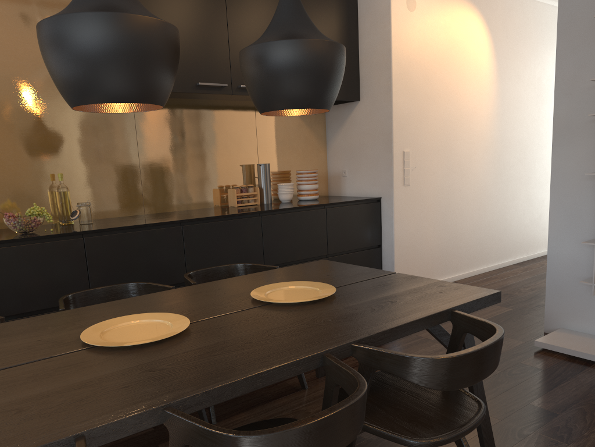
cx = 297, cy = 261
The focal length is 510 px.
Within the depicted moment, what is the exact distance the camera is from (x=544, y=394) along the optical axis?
262 cm

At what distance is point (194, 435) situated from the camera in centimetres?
113

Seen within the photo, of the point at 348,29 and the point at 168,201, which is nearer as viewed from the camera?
the point at 168,201

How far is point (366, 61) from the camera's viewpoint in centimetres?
441

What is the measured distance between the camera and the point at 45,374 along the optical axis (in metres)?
1.42

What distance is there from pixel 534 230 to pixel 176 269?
4358 mm

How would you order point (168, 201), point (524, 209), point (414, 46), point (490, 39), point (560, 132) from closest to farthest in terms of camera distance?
point (560, 132) < point (168, 201) < point (414, 46) < point (490, 39) < point (524, 209)

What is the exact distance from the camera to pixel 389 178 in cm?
440

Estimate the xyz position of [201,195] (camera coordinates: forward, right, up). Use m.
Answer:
(4.22, -0.79, 0.55)

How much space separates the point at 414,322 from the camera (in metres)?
1.73

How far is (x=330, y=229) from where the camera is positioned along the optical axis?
165 inches

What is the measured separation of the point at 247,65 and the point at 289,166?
285 centimetres

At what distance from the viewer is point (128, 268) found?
321cm

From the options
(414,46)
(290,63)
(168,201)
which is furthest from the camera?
(414,46)

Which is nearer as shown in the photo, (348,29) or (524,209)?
(348,29)

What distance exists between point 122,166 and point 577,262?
10.5ft

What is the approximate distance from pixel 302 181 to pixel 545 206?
3224 millimetres

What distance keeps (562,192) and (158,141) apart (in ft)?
9.46

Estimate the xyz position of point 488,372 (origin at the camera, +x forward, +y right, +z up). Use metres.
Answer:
(1.55, 0.58, -0.33)

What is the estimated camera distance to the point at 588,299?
325 centimetres

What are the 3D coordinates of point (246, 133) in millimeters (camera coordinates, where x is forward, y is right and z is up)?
(4413, -442, 1103)

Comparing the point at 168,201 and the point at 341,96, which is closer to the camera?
the point at 168,201

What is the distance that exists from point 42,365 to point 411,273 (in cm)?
364
